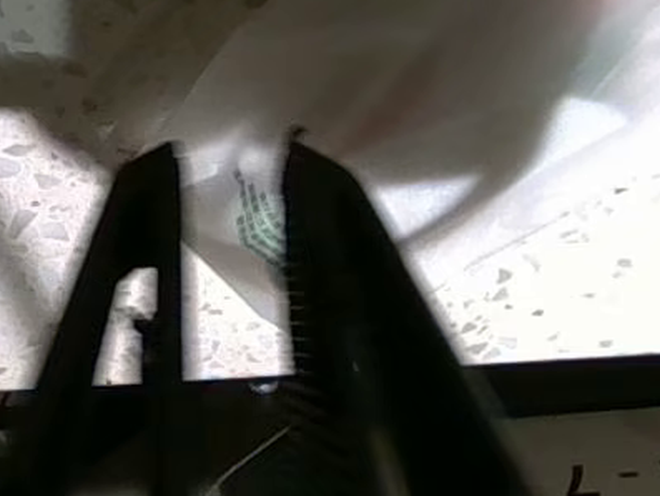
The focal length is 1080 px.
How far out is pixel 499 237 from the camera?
0.612ft

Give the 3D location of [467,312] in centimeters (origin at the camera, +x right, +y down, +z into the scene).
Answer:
(2.4, 1.1, 20.6)

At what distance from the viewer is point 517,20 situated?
157 millimetres

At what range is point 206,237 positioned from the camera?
0.173 metres

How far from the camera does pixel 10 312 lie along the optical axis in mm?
197

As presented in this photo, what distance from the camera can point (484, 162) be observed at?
6.81 inches

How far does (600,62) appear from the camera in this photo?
0.541 ft

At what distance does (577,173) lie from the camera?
0.180 meters

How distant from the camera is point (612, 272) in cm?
20.1

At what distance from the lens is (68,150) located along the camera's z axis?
6.68 inches

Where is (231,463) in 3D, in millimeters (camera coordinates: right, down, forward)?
(-31, 64, 325)
